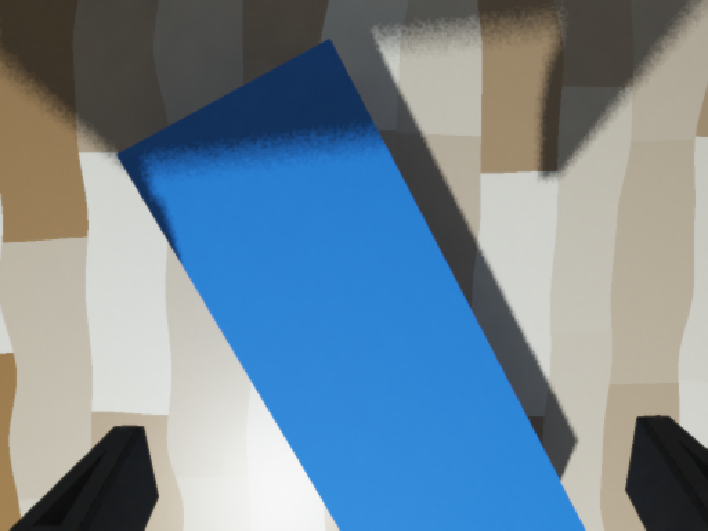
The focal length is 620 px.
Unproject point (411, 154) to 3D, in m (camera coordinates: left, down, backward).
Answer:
(-0.019, -0.037, -0.204)

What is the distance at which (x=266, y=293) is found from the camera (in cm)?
16.0

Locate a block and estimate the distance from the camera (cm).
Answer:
(345, 307), 16.3 cm

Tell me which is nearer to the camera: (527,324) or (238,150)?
(238,150)

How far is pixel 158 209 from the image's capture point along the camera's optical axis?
0.155 metres

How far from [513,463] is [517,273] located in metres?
0.067

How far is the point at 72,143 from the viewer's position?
0.194m

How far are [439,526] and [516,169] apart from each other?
0.115 m

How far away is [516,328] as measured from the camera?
0.214m

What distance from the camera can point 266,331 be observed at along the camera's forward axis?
162 millimetres

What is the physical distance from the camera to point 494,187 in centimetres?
20.7

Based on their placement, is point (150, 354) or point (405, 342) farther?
point (150, 354)

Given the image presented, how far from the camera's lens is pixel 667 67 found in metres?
0.207

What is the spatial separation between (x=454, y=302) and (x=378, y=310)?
2.1cm

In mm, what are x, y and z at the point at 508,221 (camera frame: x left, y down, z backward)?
(-52, -15, -209)

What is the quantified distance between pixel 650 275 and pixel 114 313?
0.184 m

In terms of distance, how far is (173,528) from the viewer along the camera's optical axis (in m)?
0.213

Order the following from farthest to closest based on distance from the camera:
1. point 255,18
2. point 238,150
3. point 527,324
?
point 527,324 → point 255,18 → point 238,150
